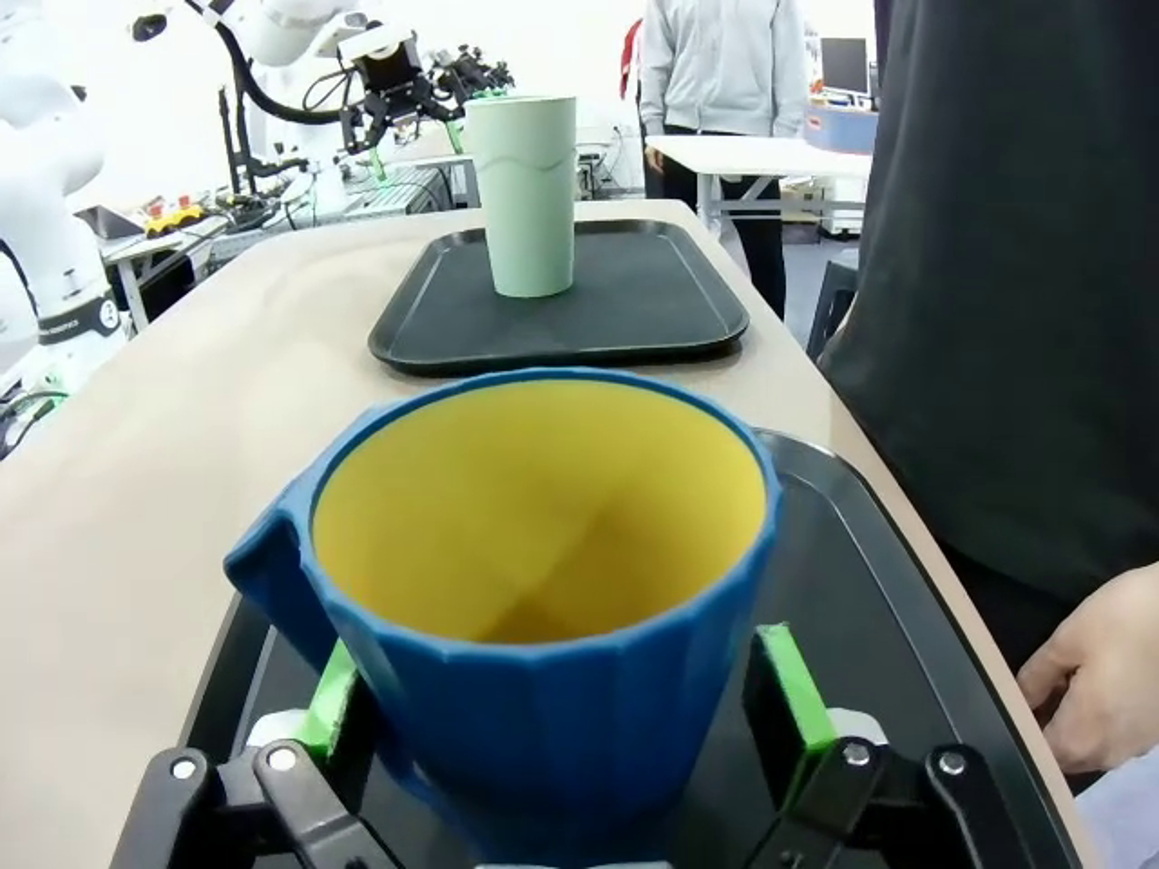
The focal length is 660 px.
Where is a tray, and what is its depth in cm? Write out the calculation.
Location: (649, 303)
Edge pixels: (388, 307), (728, 286)
Span in pixels = √((728 − 388)² + (307 − 286)²) = 341 px
Real span ≈ 27.0 cm
Distance = focal length × real span / span in pixels = 660 × 27.0 / 341 = 52.3 cm
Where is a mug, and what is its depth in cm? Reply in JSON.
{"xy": [529, 547], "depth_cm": 14.4}
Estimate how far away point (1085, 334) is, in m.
0.217
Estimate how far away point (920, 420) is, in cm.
29.9
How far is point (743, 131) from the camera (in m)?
1.562
